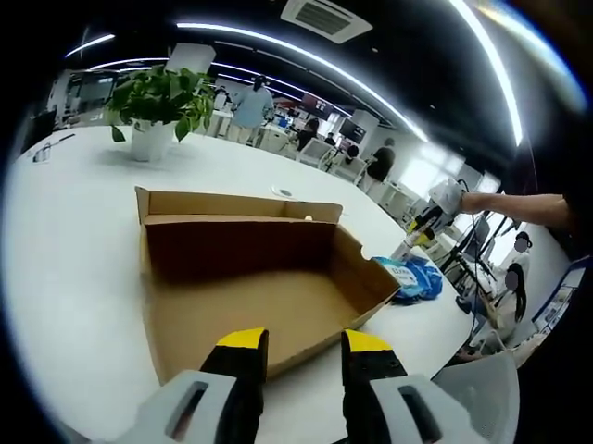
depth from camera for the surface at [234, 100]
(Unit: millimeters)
I'd say 2027 mm.
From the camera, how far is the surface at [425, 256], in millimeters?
About 781 mm from the camera.
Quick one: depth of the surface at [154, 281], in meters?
Maybe 0.185 m.
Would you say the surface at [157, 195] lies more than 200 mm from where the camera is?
Yep.
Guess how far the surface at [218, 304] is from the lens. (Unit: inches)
Around 8.3 in.
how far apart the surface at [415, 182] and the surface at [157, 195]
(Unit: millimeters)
About 5034 mm.
